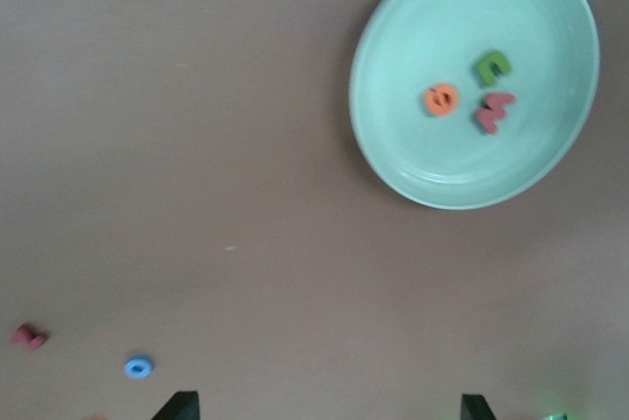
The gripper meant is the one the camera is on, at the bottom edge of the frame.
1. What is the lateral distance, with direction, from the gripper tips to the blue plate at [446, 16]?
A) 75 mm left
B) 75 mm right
B
